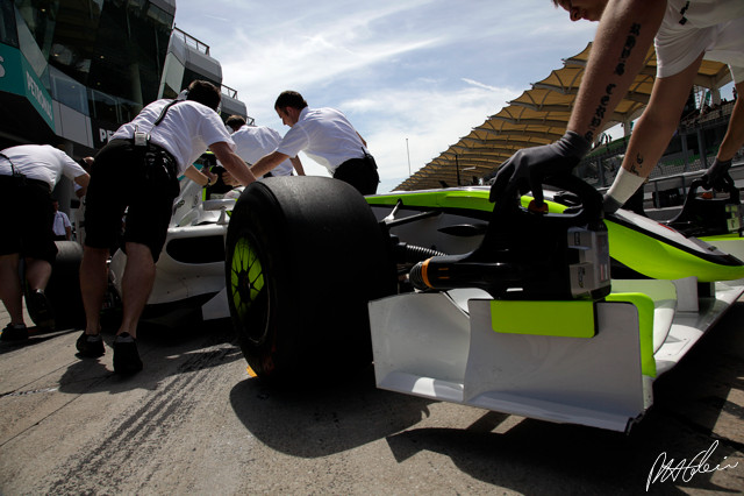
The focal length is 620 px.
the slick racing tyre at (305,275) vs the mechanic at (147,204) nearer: the slick racing tyre
